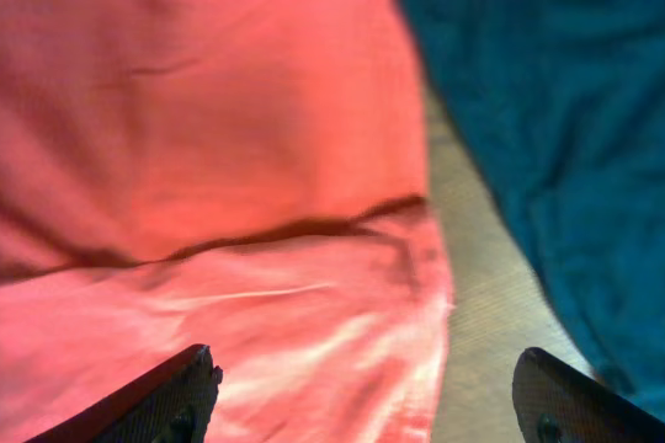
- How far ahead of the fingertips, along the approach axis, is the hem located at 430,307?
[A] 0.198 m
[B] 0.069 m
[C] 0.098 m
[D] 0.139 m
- [C] 0.098 m
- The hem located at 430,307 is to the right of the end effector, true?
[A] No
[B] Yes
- [B] Yes
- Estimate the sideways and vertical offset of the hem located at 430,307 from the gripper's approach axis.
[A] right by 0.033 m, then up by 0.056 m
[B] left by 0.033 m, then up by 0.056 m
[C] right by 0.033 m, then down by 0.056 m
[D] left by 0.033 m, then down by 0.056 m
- [C] right by 0.033 m, then down by 0.056 m
